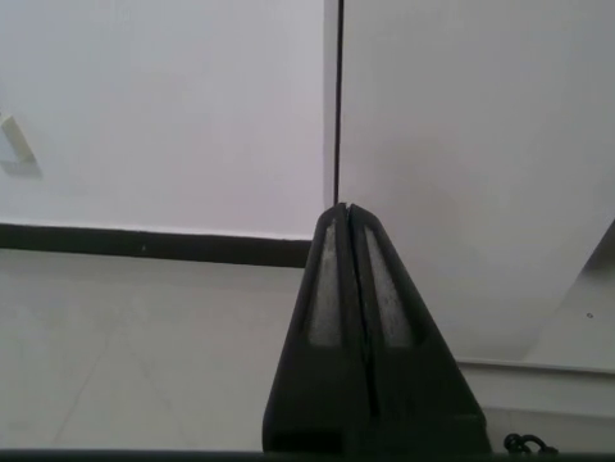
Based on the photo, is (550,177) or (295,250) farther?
(295,250)

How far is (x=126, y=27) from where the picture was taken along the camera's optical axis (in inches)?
21.22

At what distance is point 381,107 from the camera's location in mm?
293

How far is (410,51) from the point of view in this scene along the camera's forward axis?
0.875 feet

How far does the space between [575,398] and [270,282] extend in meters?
0.51

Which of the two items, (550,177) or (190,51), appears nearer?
(550,177)

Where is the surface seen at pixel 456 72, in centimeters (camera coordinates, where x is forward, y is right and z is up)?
(27.4, 9.8, 10.4)

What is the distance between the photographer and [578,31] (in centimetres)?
25.2

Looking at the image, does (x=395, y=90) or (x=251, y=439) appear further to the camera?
(x=251, y=439)

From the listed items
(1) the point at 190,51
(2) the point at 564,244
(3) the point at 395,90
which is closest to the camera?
(3) the point at 395,90

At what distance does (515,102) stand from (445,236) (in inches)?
5.15

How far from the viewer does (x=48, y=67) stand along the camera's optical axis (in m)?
0.59

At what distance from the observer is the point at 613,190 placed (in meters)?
0.33

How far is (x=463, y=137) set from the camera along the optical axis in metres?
0.31

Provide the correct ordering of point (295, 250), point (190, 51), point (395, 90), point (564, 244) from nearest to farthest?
point (395, 90)
point (564, 244)
point (190, 51)
point (295, 250)

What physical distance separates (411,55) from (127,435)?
0.60 metres

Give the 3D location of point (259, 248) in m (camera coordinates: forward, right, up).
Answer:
(0.765, -0.087, -0.032)

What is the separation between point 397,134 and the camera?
30.7 cm

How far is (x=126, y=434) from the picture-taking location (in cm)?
58.5

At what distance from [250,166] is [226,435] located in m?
0.40

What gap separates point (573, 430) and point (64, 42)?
34.50 inches

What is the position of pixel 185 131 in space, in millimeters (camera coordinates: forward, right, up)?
(631, -182, 148)

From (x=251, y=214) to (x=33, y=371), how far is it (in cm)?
42.1
